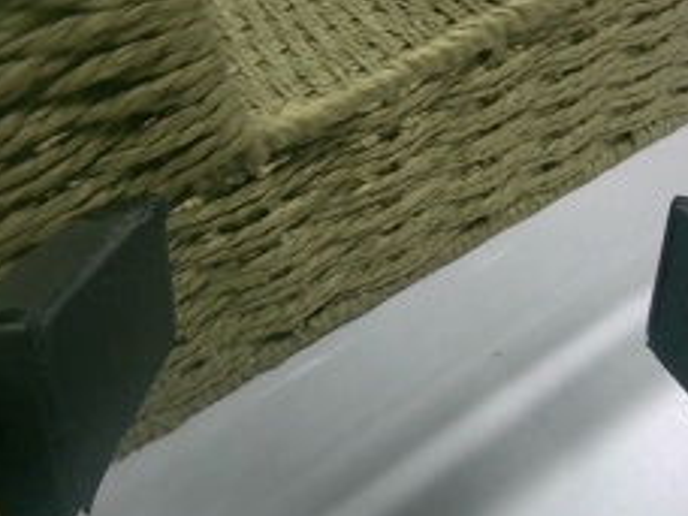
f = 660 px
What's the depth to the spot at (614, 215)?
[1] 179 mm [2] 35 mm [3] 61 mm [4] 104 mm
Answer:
1
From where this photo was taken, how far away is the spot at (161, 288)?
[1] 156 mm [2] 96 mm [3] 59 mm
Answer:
2
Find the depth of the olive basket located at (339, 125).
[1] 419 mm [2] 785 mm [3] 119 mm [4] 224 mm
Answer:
3
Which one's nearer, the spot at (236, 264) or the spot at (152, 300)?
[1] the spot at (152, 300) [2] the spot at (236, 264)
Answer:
1
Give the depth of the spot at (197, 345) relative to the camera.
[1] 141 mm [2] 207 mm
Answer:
1
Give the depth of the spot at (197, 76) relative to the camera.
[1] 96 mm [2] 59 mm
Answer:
1
